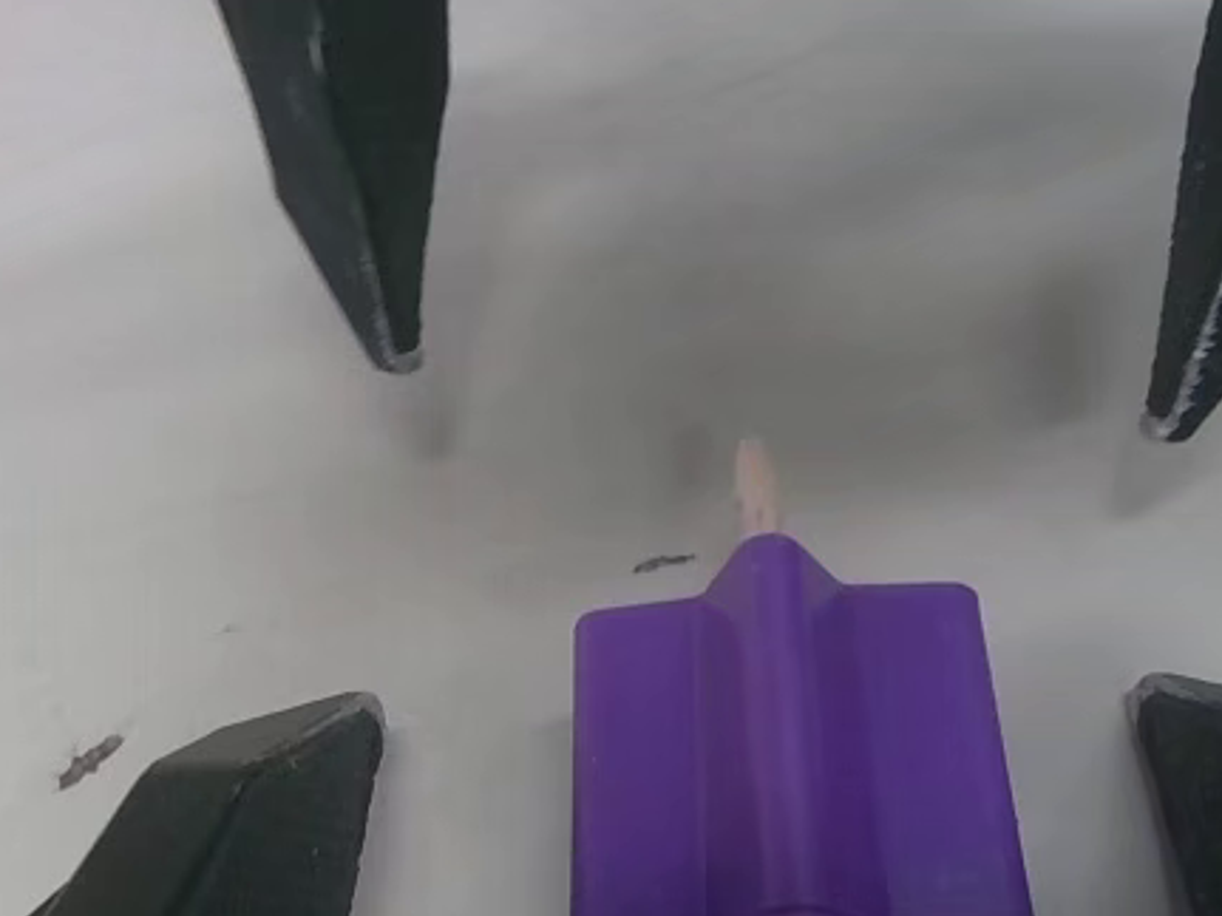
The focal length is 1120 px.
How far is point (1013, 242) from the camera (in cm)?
12.6
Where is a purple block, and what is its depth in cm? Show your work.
Pixel: (795, 784)
Edge pixels: (576, 762), (1002, 762)
Apparent size = 1002 - 576 = 426 px
Physical size ~ 3.1 cm
Depth = focal length * physical size / apparent size = 1120 * 3.1 / 426 = 8.2 cm
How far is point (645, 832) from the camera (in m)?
0.082
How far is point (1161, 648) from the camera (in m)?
0.104
